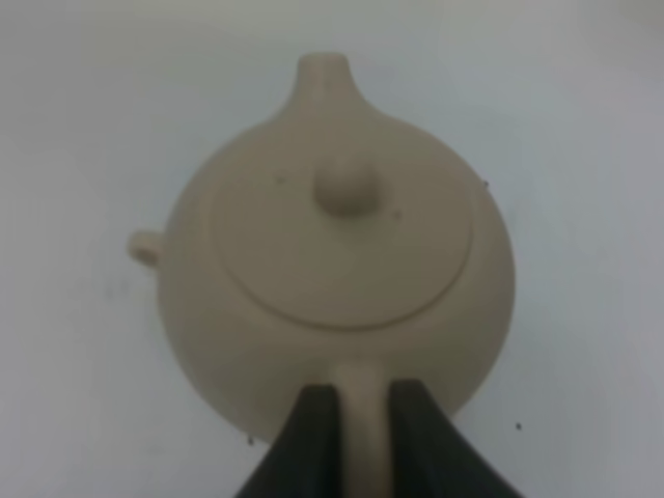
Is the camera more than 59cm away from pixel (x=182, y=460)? No.
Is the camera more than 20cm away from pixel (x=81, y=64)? Yes.
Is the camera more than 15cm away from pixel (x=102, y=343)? Yes.
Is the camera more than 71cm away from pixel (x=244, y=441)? No.
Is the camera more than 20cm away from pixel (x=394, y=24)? Yes.
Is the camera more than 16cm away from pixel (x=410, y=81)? Yes.
